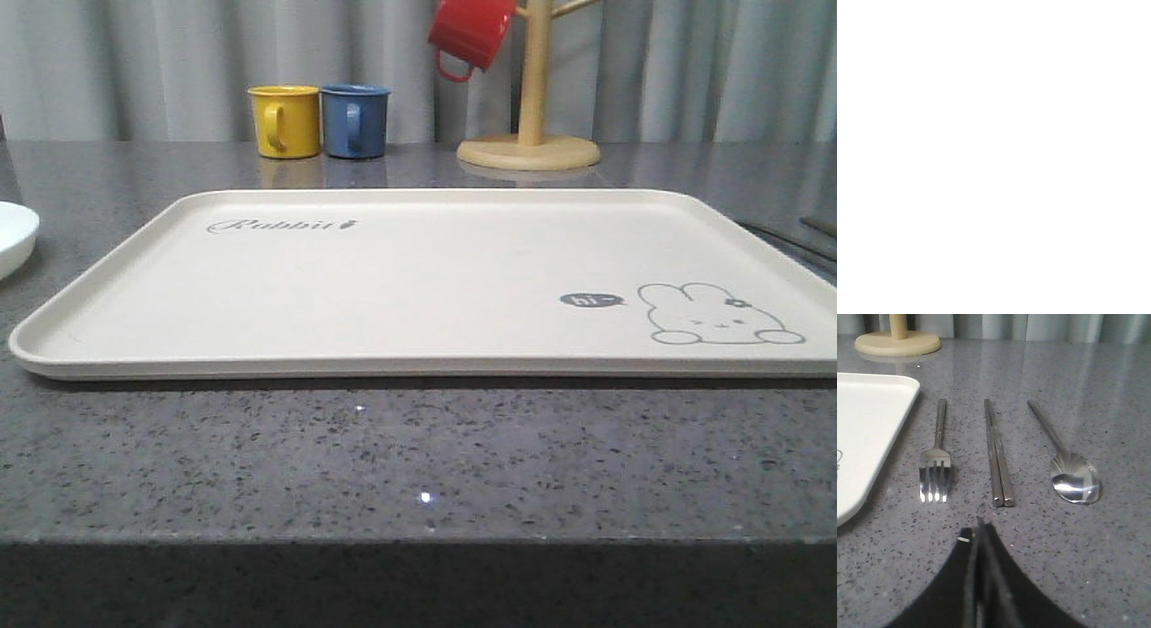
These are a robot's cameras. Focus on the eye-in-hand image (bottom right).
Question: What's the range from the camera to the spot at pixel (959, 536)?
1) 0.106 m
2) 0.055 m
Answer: 1)

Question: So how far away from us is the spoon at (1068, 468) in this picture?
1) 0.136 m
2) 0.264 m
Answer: 2)

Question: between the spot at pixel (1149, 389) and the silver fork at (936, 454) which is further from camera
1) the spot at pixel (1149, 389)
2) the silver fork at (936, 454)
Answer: 1)

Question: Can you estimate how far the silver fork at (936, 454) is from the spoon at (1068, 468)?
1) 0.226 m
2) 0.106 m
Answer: 2)

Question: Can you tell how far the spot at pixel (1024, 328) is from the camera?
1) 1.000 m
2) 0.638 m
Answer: 2)

